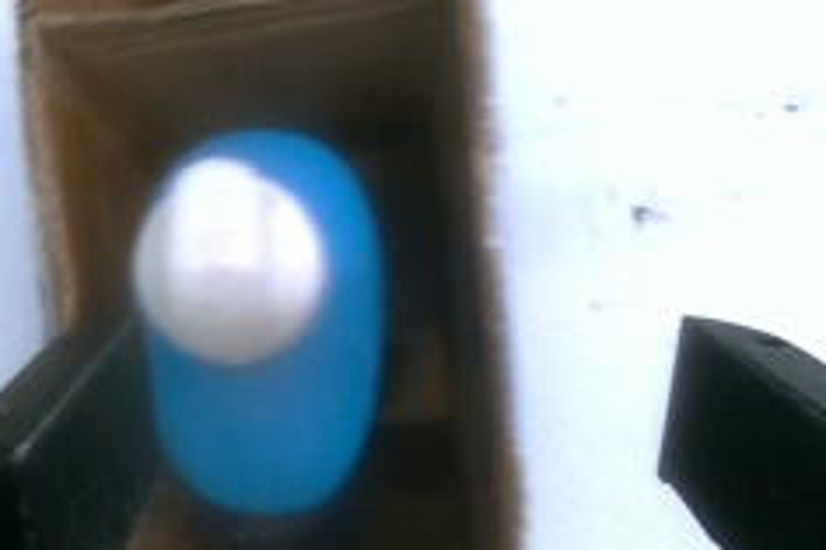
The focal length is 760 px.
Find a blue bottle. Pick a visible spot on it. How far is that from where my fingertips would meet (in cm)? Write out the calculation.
Where the fingertips would meet: at (401, 387), depth ~ 11.4 cm
Blue bottle: at (271, 327), depth ~ 13.1 cm
Ahead = object depth - fingertip depth = 13.1 - 11.4 = 1.7 cm
Right of the fingertips ~ -2.1 cm
Down from the fingertips ~ -0.9 cm
Total distance = sqrt(ahead**2 + right**2 + down**2) = sqrt(1.7**2 + (-2.1)**2 + (-0.9)**2) = 2.8 cm
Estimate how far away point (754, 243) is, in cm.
31.1
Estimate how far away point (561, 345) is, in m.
0.316
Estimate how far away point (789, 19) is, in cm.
31.2
